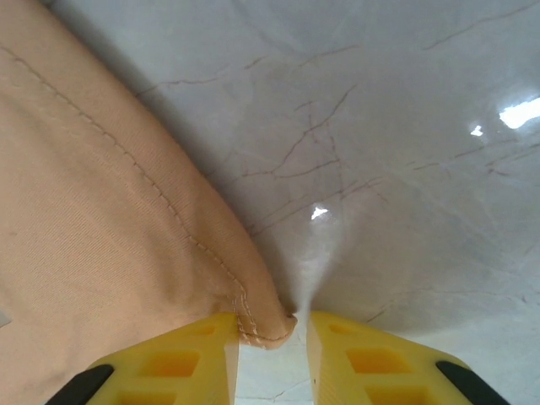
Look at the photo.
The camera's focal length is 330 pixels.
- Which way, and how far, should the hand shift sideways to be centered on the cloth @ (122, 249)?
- 0.038 metres left
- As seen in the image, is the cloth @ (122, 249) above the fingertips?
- yes
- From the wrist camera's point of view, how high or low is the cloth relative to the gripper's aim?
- 0.025 metres up
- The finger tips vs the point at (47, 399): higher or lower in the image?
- higher
